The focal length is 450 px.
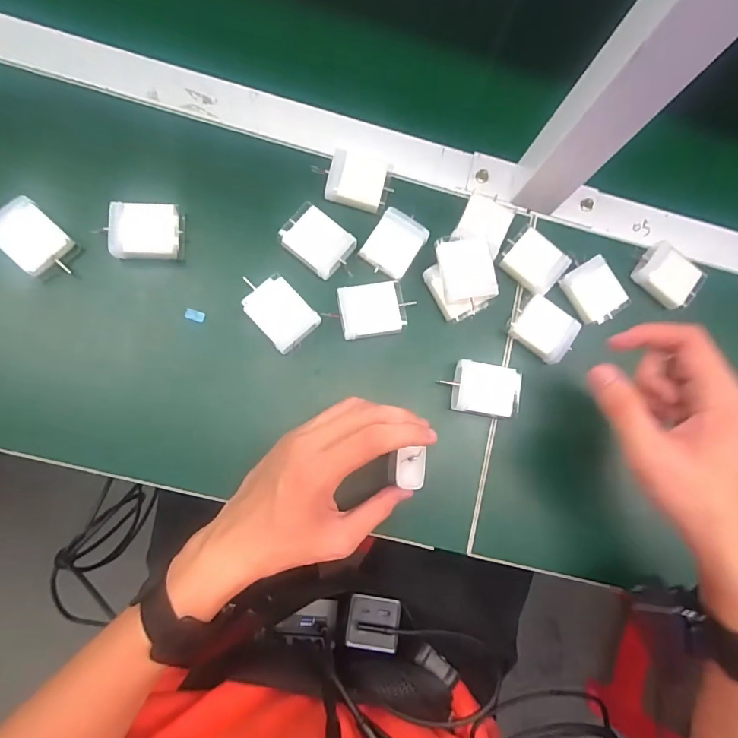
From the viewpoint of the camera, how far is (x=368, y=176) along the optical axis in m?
0.378

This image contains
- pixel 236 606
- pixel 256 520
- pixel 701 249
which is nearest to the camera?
pixel 256 520

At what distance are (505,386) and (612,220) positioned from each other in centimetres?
19.0

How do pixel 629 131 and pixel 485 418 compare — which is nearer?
pixel 629 131

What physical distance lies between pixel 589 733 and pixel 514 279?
424 mm

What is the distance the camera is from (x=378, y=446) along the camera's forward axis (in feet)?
0.889

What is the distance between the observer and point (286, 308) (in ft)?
1.161

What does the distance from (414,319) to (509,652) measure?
15.48 inches

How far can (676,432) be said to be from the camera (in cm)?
27.5

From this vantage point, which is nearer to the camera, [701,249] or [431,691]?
[431,691]

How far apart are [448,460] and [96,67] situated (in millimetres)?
448

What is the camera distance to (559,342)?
36.8 cm

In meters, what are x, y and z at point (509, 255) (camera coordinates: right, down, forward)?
(0.118, -0.095, 0.379)

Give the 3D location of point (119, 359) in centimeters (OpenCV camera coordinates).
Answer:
(-19.5, -0.7, 35.5)

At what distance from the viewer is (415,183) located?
39.3cm

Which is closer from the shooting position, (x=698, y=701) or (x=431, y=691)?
(x=698, y=701)

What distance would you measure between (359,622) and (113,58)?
54.7cm

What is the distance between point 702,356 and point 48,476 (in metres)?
1.238

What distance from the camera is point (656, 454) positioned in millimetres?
266

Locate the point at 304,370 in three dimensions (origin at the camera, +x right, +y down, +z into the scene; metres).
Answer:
(-0.052, 0.001, 0.362)

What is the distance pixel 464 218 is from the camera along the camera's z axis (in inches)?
15.04

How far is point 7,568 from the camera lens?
1.052 meters

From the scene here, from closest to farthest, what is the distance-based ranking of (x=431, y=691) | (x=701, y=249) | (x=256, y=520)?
(x=256, y=520), (x=431, y=691), (x=701, y=249)
